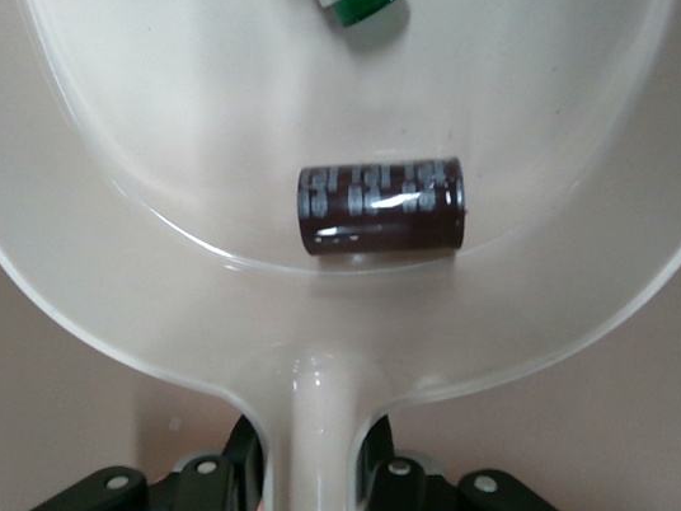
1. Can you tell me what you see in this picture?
I see a dark, shiny cylinder with pale markings lying in a white, rounded pan-like container with a handle, part of a green and white object at the top edge, and black gripper parts at the bottom.
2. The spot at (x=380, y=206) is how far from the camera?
0.180 m
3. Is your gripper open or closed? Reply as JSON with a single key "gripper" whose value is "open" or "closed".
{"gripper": "open"}
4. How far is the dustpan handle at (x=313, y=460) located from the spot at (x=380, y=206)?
0.090 m
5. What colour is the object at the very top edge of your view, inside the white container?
It is green, with a bit of white.
